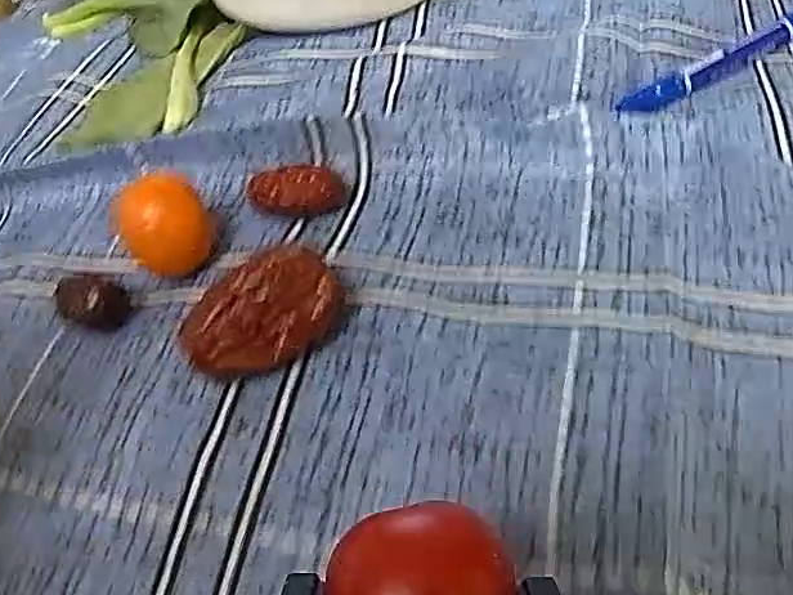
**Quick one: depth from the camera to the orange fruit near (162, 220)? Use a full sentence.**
The distance between the lens and the orange fruit near (162, 220) is 0.219 metres.

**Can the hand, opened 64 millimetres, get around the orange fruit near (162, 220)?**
yes

